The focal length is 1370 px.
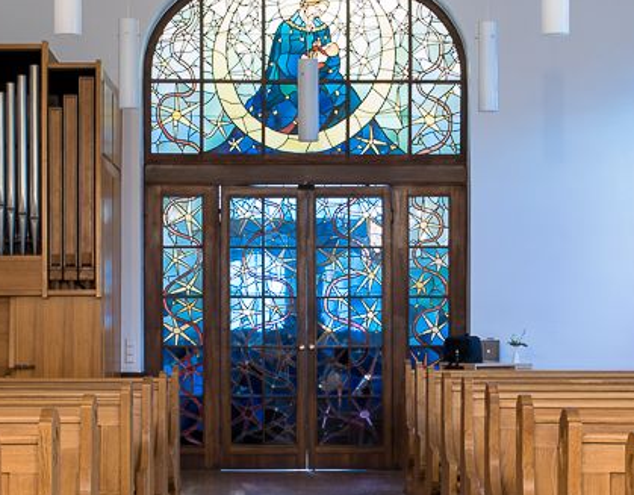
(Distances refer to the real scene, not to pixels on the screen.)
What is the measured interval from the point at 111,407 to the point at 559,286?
588cm

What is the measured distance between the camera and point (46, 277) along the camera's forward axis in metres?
8.67

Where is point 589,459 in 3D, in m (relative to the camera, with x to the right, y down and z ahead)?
(0.75, 0.58, 3.80)

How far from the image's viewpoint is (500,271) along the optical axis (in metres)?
10.4

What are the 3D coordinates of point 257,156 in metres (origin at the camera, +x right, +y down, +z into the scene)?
(-0.45, -0.69, 10.44)

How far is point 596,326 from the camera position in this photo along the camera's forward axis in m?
10.5

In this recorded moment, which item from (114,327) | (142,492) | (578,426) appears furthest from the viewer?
(114,327)

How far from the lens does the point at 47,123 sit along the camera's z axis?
875cm

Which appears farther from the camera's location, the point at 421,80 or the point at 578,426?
the point at 421,80

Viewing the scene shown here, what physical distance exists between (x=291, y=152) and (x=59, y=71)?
7.03 ft

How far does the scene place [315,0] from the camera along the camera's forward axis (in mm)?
10649

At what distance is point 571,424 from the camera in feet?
12.1

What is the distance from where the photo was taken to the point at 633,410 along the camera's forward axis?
4760mm

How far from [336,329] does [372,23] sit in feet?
7.76

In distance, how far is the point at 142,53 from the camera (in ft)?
33.9

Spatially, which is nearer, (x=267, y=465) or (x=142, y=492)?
(x=142, y=492)

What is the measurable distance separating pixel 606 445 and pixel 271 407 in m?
6.72

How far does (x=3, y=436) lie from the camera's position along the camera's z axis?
3.63 metres

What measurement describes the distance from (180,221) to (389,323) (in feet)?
5.79

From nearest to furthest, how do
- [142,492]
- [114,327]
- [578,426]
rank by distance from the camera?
[578,426] → [142,492] → [114,327]

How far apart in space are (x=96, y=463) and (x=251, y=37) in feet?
21.4

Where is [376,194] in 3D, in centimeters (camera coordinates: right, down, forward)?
(45, -40, 1053)

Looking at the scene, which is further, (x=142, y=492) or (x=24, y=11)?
(x=24, y=11)
